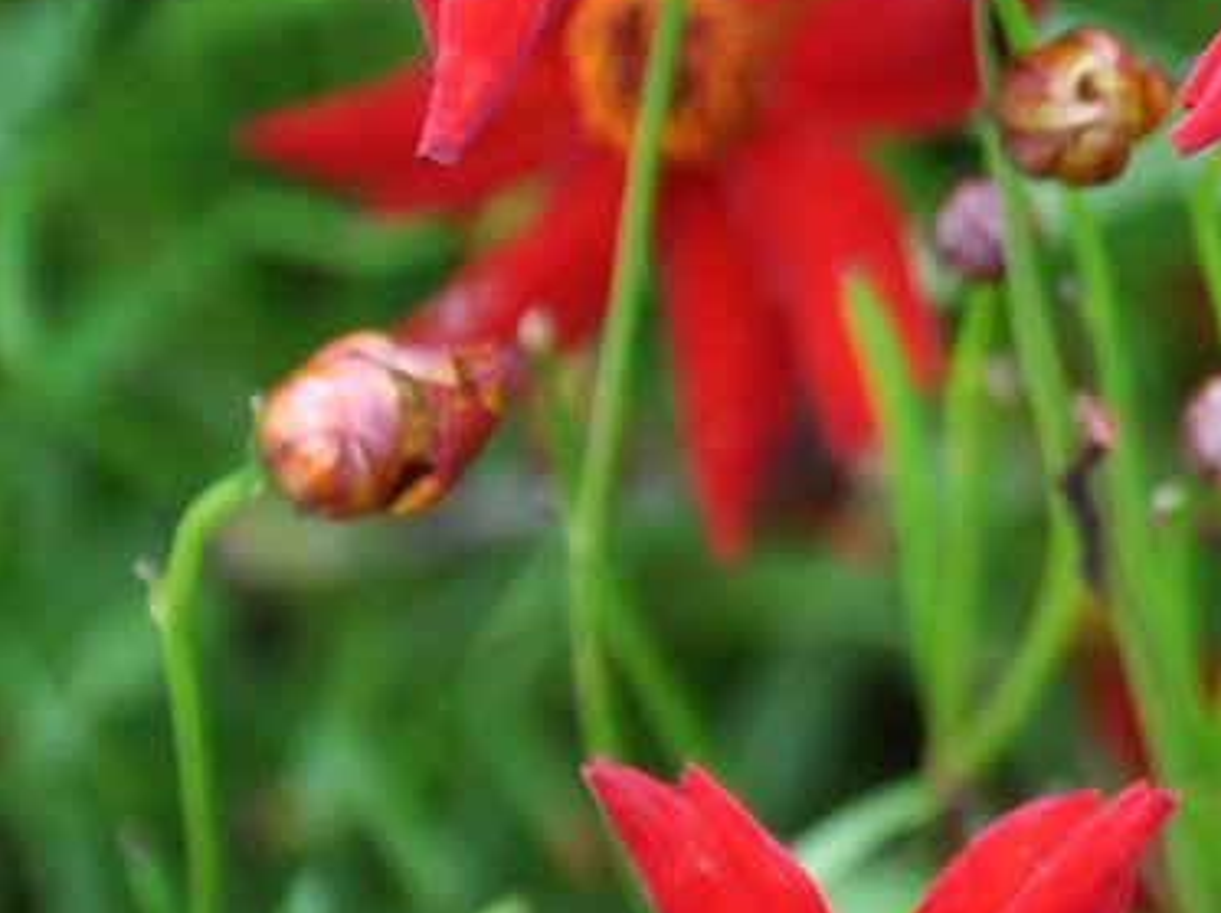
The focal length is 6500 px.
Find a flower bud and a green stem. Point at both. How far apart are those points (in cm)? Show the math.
Flower bud: at (381, 423), depth ≈ 27.4 cm
Green stem: at (626, 309), depth ≈ 28.0 cm
Gap in the image plane ≈ 1.1 cm
Depth gap = 28.0 − 27.4 = 0.6 cm
Distance = √(gap in the image plane² + depth gap²) = √(1.1² + 0.6²) = 1.3 cm
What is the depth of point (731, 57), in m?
0.34
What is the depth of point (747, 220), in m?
0.34
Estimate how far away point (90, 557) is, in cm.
38.3
